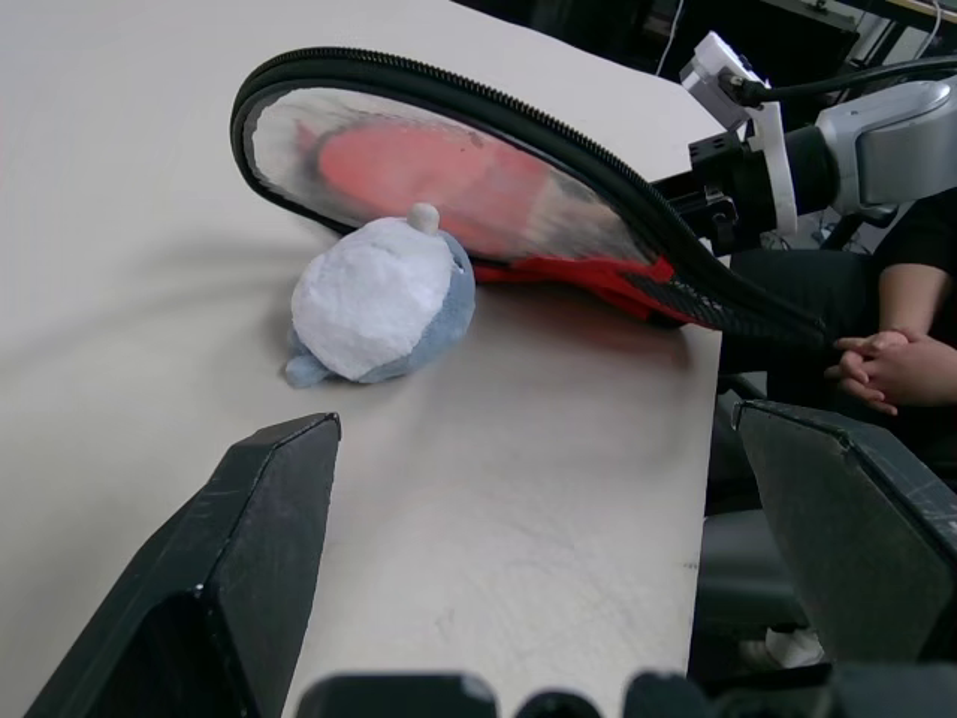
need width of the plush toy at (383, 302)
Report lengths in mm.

55 mm or so.

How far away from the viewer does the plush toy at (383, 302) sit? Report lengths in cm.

21.4 cm or so.

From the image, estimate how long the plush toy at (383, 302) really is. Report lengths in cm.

8.3 cm.

